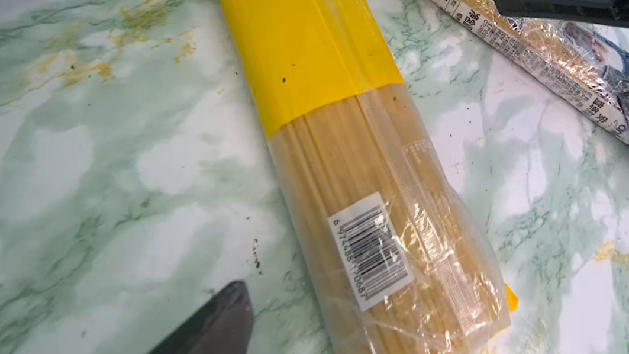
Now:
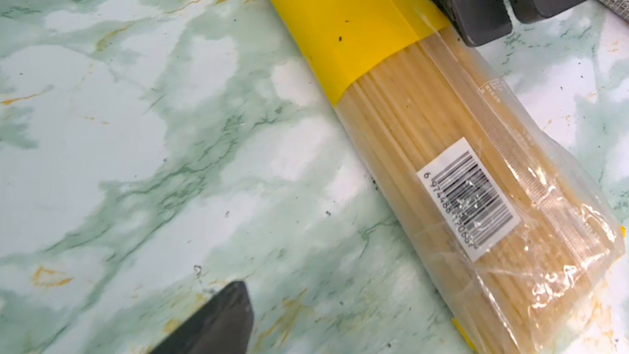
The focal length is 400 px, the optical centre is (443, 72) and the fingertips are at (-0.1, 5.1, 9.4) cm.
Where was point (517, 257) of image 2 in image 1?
[404, 314]
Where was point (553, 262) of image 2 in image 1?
[437, 324]
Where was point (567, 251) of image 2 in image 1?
[452, 316]
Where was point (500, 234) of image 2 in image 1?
[392, 289]
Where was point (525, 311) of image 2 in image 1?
out of view
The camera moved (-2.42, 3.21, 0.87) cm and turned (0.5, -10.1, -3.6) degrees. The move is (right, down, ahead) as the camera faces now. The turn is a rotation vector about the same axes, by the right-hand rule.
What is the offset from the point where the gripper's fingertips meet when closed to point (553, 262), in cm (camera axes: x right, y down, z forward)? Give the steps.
In image 1: (437, 324)
Lens distortion: small
With the camera's turn undone = (437, 324) rotated by (-0.5, 10.1, 3.6) degrees = (492, 333)
Disparity in y = 333 - 262 = 71 px
Pixels from centre = 333 - 72 = 261 px
Depth = (focal length · move down - pixels from centre · move ahead) / disparity = (400 · 3.21 - 261 · 0.87) / 71 = (1284 - 227.07) / 71 = 1056.93 / 71 = 14.9 cm
Right of the camera ≈ 4.1 cm
Down from the camera ≈ 6.6 cm
Offset = (right, down, depth) - fingertips = (4.1, 6.6, 14.9) - (-0.1, 5.1, 9.4) = (4.2, 1.5, 5.5) cm
If I closed now, would that point be between the fingertips? no
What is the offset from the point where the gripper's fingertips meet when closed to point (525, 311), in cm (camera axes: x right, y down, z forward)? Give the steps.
In image 1: out of view, so can't triangulate
Estimated depth ≈ 14.4 cm
Right of the camera ≈ 2.9 cm
Down from the camera ≈ 8.1 cm
Offset = (right, down, depth) - fingertips = (2.9, 8.1, 14.4) - (-0.1, 5.1, 9.4) = (3.0, 3.0, 5.0) cm
If I closed now, would that point be between the fingertips? no
